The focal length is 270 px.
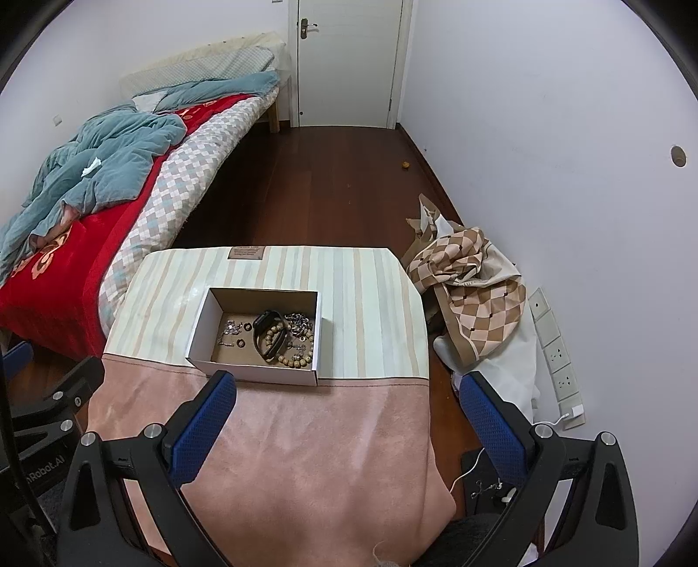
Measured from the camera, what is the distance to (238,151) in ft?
5.531

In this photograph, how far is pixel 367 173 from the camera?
5.024ft

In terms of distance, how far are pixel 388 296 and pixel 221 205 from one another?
1216 millimetres

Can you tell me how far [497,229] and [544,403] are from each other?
0.652 m

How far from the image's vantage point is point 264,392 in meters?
0.357

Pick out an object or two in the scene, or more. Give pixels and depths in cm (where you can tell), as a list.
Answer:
- beads (296,357): 38.6 cm
- power strip (556,349): 59.3 cm
- black band (268,333)

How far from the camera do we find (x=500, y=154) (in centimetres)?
79.1

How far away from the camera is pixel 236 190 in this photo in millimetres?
1372

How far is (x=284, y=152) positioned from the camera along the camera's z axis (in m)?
1.667

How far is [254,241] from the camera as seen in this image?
114.1 centimetres

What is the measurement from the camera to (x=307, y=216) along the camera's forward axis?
1.257 metres

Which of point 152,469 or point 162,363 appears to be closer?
point 152,469

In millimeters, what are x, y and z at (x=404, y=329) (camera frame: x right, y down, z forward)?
(92, 54, 432)

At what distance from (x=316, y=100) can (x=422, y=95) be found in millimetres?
911

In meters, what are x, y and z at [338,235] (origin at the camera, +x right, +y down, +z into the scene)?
(-0.041, -0.276, 1.194)

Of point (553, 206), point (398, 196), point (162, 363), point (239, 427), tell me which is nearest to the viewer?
point (239, 427)

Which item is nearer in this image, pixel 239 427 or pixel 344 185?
pixel 239 427

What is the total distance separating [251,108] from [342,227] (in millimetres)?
859
